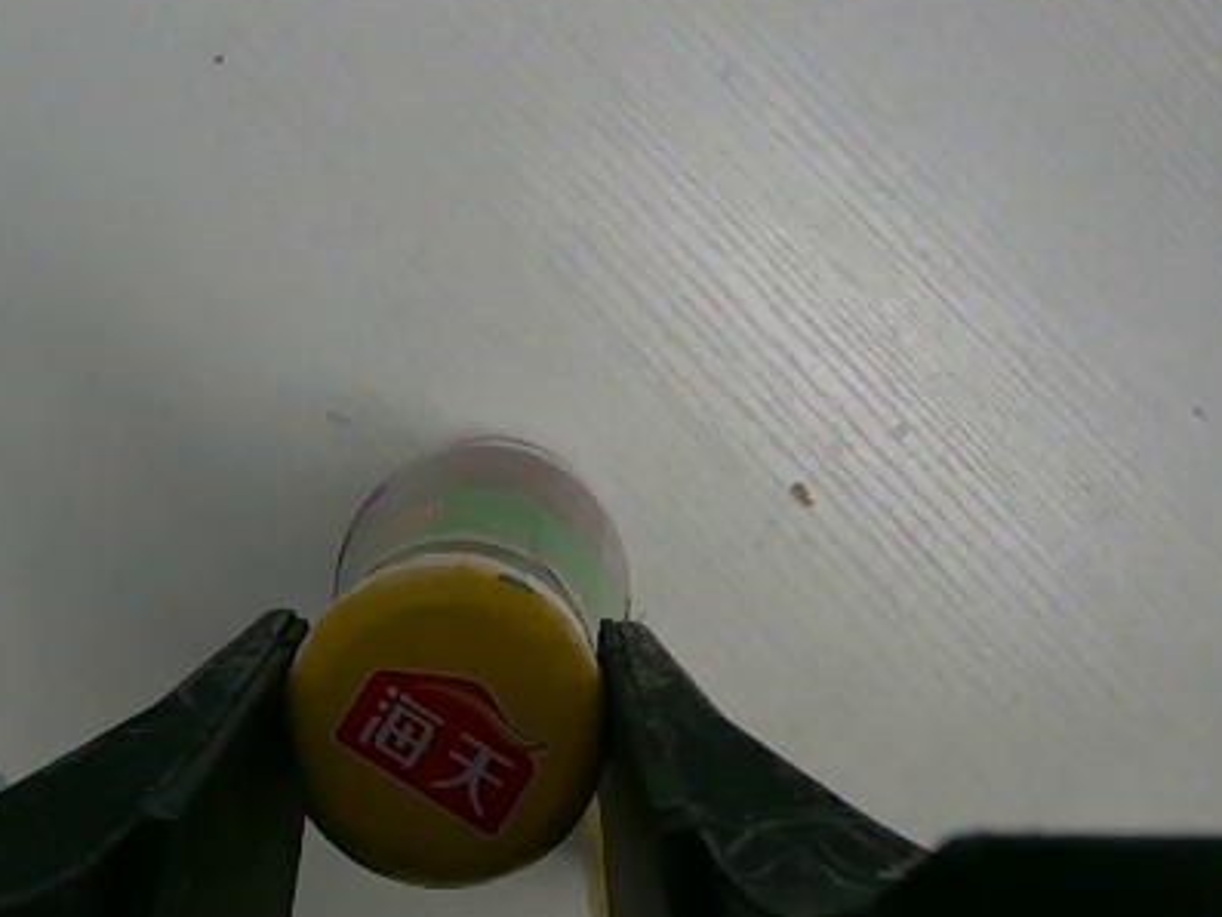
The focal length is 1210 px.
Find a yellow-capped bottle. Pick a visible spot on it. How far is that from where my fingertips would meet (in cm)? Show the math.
Where the fingertips would meet: pixel (456, 643), depth ≈ 14.9 cm
Yellow-capped bottle: pixel (444, 681), depth ≈ 12.0 cm
Forward = object depth - fingertip depth = 12.0 - 14.9 = -2.9 cm
Right of the fingertips ≈ 0.0 cm
Down from the fingertips ≈ 0.1 cm
Total distance = √(forward² + right² + down²) = √((-2.9)² + 0.0² + 0.1²) = 2.9 cm
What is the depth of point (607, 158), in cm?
30.3
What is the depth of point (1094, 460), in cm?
30.4
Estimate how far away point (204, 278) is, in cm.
31.0
